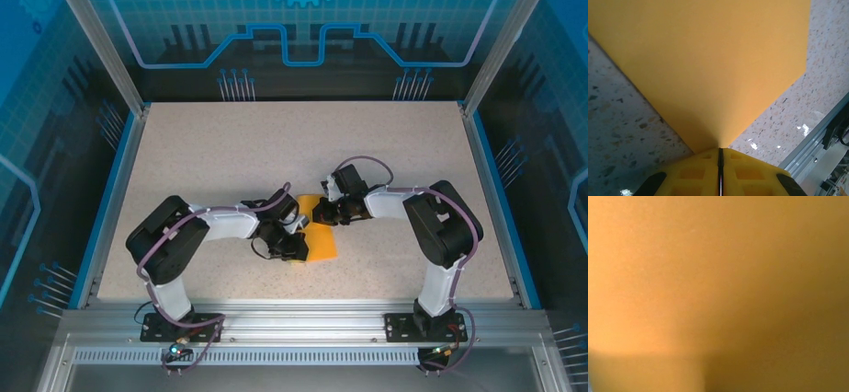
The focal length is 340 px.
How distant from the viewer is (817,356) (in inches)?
2.91

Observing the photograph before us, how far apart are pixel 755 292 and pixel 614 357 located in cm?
5.7

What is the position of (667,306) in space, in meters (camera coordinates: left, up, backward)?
(0.014, -0.003, -0.091)

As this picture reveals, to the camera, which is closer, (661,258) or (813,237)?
(813,237)

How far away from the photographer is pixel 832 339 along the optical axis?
0.071 metres

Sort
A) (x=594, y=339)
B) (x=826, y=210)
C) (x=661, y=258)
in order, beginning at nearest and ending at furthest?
(x=826, y=210) < (x=661, y=258) < (x=594, y=339)

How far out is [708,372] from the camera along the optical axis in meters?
0.090

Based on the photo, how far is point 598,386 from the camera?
11.8 cm

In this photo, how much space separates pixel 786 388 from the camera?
80 mm

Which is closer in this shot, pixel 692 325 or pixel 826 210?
pixel 826 210

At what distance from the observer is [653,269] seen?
9.0cm

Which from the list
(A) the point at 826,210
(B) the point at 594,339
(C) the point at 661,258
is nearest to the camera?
(A) the point at 826,210

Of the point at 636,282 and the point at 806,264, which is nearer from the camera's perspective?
the point at 806,264

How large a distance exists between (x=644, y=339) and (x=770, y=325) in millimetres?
40

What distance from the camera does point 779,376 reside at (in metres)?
0.080

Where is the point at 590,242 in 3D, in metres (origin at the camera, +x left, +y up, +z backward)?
(0.039, 0.015, -0.101)

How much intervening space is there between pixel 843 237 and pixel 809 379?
3.2 cm

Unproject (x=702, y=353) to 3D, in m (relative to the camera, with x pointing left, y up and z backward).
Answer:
(0.004, -0.016, -0.089)

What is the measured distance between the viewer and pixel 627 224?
0.091 m

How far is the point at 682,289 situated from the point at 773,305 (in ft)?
0.080

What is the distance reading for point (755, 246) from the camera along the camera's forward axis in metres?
0.074
